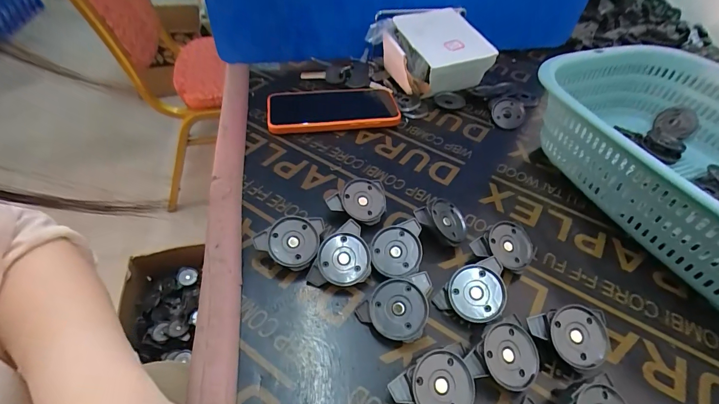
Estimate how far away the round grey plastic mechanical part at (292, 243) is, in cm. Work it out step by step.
Endpoints: (252, 241), (320, 241)
True span ≈ 5.8 cm
Span in the image = 320 - 252 = 68 px
Focal length ≈ 350 px
Distance from the camera = focal length × true span / span in the image = 350 × 5.8 / 68 = 29.9 cm
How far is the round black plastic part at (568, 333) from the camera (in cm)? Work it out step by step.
Endpoints: (530, 333), (608, 333)
True span ≈ 5.7 cm
Span in the image = 608 - 530 = 78 px
Distance from the camera = focal length × true span / span in the image = 350 × 5.7 / 78 = 25.6 cm
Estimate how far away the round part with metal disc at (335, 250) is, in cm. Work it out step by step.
Endpoints: (348, 220), (347, 286)
True span ≈ 5.5 cm
Span in the image = √((348 - 347)² + (286 - 220)²) = 66 px
Distance from the camera = focal length × true span / span in the image = 350 × 5.5 / 66 = 29.2 cm
